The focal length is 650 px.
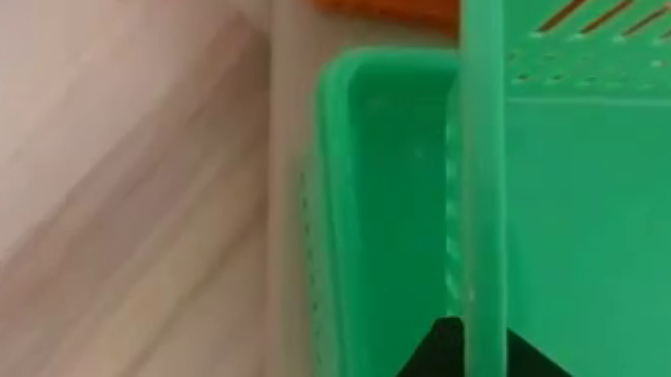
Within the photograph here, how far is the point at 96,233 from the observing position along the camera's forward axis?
21.6 centimetres

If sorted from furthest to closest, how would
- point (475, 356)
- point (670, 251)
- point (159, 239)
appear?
1. point (159, 239)
2. point (670, 251)
3. point (475, 356)

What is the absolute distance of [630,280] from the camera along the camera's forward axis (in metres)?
0.157

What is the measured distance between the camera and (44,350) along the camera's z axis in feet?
0.679

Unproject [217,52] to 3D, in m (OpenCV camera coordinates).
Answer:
(-0.040, -0.047, 0.235)

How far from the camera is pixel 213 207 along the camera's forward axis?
0.230 meters

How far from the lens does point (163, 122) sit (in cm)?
22.6

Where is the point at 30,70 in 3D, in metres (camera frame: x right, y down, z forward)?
(-0.093, -0.036, 0.213)

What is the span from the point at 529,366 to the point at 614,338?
0.294ft

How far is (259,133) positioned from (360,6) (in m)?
0.067

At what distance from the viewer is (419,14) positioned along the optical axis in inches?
7.50

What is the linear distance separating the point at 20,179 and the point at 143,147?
3.7cm

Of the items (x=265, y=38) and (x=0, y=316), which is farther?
(x=265, y=38)

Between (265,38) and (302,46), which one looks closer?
(302,46)

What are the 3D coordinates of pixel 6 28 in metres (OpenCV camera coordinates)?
(-0.099, -0.048, 0.212)

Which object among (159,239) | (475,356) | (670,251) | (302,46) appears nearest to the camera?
(475,356)

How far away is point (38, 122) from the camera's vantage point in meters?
0.213

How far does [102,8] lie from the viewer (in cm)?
22.3

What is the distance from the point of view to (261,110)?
0.785 feet

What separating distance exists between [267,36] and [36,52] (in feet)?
0.244

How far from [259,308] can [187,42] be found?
0.313 ft

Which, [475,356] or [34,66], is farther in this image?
[34,66]

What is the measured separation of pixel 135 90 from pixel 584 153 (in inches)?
5.75
